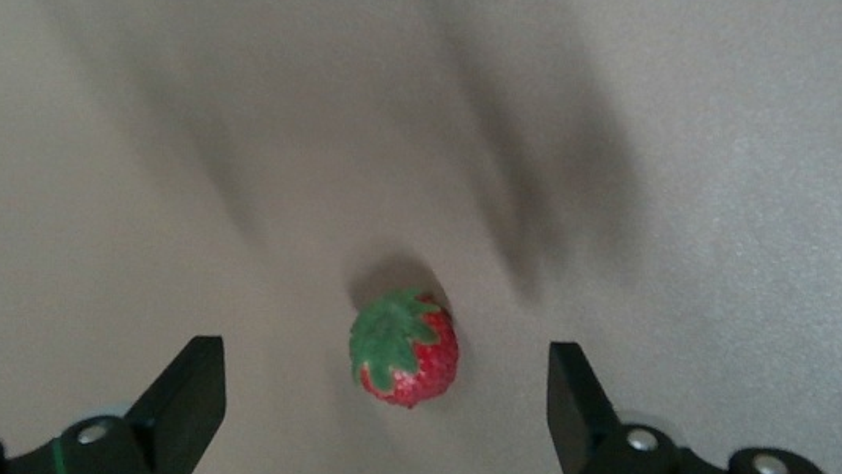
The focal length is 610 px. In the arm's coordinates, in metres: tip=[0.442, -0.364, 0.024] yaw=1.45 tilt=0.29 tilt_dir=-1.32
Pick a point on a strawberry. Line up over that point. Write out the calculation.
Strawberry: at (405, 347)
Spot straight below the gripper: (391, 372)
Error right in the picture ~ 0.003 m
Error up in the picture ~ 0.006 m
Picture right, in the arm's axes = (cos(yaw), sin(yaw)) = (cos(1.45), sin(1.45)) = (0.121, 0.993)
Picture up, in the arm's axes = (-sin(yaw), cos(yaw)) = (-0.993, 0.121)
Move = error right * picture right + error up * picture up = 0.003 * (0.121, 0.993) + 0.006 * (-0.993, 0.121) = (-0.006, 0.004) m
Goal = tip + move = (0.442, -0.364) + (-0.006, 0.004) = (0.436, -0.360) m
Distance to move = sqrt((-0.006)**2 + 0.004**2) = 0.007 m
Already lined up (within 0.02 m)? 0.007 < 0.02, so yes
